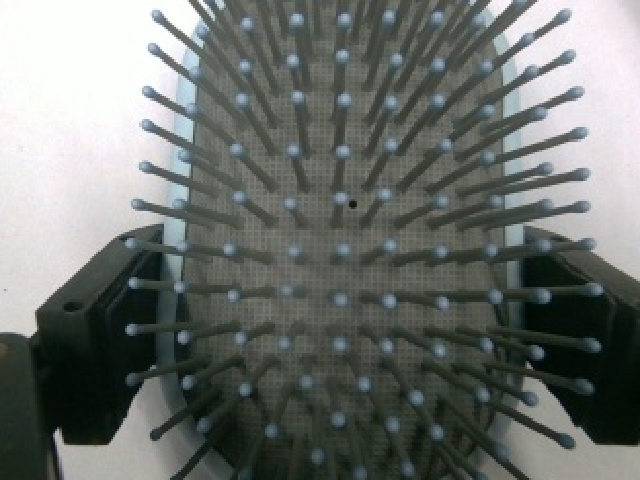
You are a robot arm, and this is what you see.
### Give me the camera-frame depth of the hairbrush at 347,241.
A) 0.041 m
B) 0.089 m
B

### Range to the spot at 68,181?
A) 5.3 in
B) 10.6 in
A

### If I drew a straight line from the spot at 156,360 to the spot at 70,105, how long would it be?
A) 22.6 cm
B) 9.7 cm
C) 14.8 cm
B

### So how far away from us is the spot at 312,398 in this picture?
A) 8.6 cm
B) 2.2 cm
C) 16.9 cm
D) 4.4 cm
A

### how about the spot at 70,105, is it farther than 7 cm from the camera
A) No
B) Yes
B

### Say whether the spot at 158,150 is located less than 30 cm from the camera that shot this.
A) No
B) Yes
B

